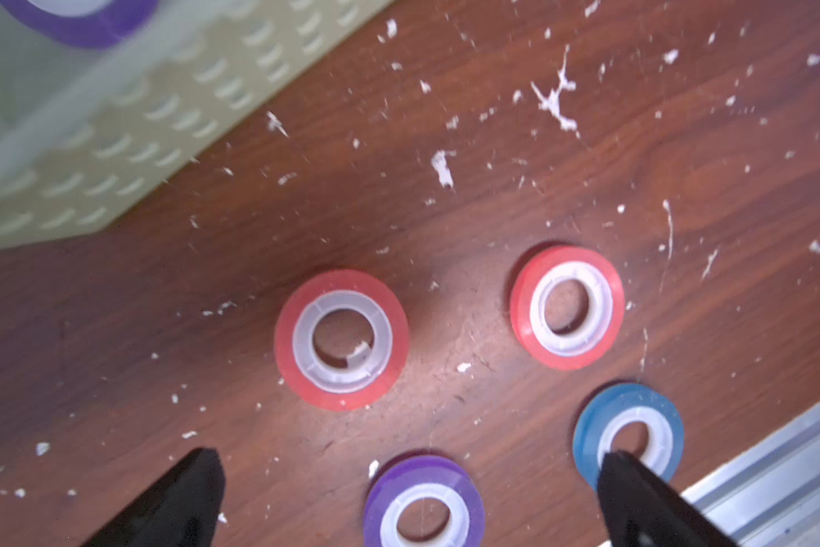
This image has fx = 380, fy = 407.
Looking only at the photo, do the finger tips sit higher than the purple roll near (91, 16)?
no

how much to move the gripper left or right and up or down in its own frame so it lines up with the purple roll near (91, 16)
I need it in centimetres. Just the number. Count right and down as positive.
(-11.0, -9.3)

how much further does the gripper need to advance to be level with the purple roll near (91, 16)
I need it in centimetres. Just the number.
8.5

